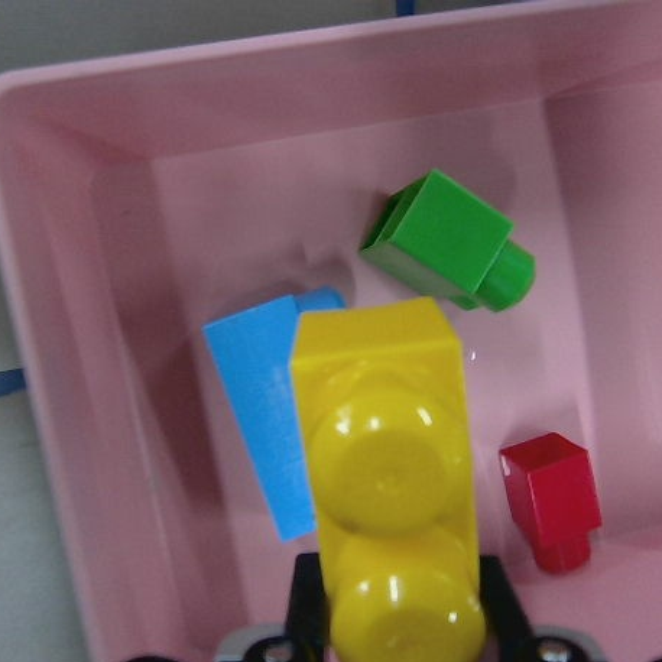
Q: What's the fingertip-to-target distance if the target is the red block @ (548, 470)? Give it in mm.
A: 160 mm
Q: How far to the left or right of where the gripper is pointing is the yellow block @ (377, 372)? Give it in mm.
A: left 8 mm
Q: Quick check: fingertips to the blue block @ (250, 343), along the approach axis, how far? Give it in mm.
A: 114 mm
Q: Exercise: find the lateral displacement from the fingertips to the blue block @ (250, 343). Give it in mm.
A: left 55 mm
Q: depth of the yellow block @ (377, 372)
Give it in mm.
A: 136 mm
